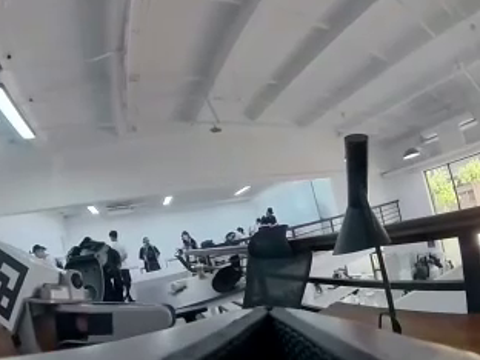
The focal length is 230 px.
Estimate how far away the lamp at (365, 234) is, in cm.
51.6
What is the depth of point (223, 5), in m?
2.318
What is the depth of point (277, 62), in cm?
376.4
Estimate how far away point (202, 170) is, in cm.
481.1
